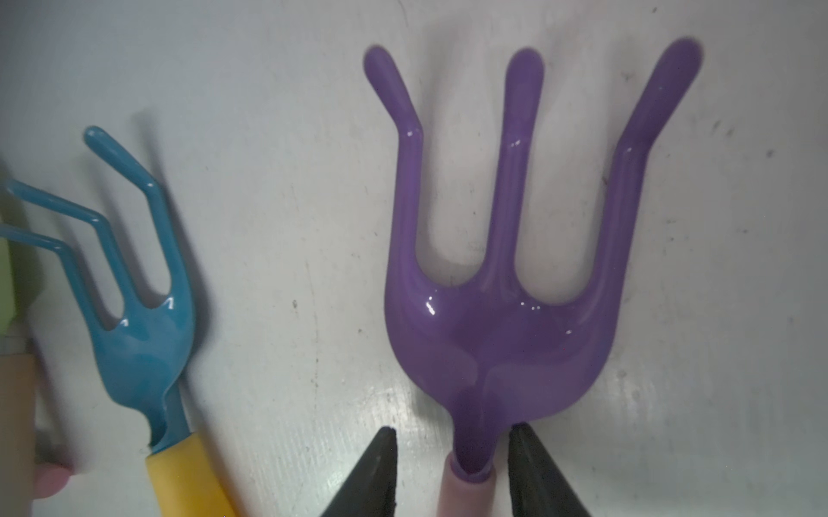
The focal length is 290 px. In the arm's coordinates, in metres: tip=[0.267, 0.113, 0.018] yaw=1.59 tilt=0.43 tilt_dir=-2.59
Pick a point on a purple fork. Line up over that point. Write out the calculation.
Purple fork: at (497, 340)
Spot straight below the gripper: (436, 421)
Error right in the picture ≈ 0.021 m
Error up in the picture ≈ 0.032 m
Picture right, in the arm's axes = (cos(yaw), sin(yaw)) = (cos(1.59), sin(1.59)) = (-0.019, 1.000)
Picture up, in the arm's axes = (-sin(yaw), cos(yaw)) = (-1.000, -0.019)
Move = error right · picture right + error up · picture up = 0.021 · (-0.019, 1.000) + 0.032 · (-1.000, -0.019) = (-0.032, 0.020) m
Target = tip + move = (0.267, 0.113) + (-0.032, 0.020) = (0.235, 0.133) m
Distance to move = √((-0.032)² + 0.020²) = 0.038 m
Lined up already (within 0.02 m)? 0.038 ≥ 0.02, so no
